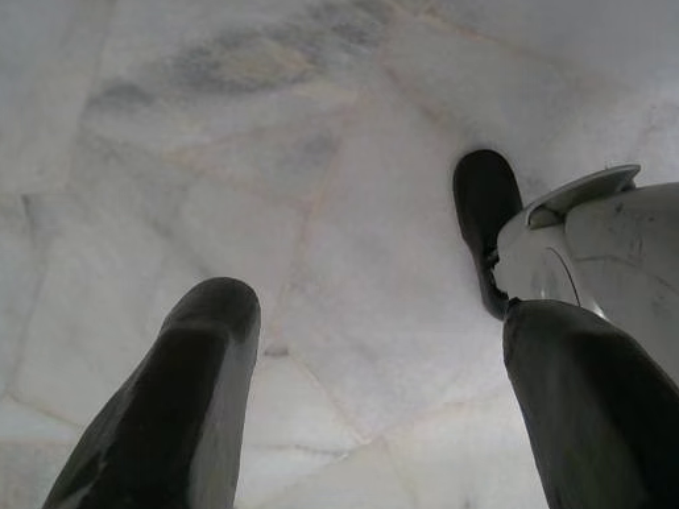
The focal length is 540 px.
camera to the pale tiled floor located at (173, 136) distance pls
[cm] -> 60.6 centimetres.
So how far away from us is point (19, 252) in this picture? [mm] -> 641 millimetres.
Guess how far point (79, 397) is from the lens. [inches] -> 25.9 inches.
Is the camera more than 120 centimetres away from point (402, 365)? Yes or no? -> No.
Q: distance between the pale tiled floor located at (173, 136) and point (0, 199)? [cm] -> 22.8 centimetres.
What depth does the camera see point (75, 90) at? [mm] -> 604 millimetres.
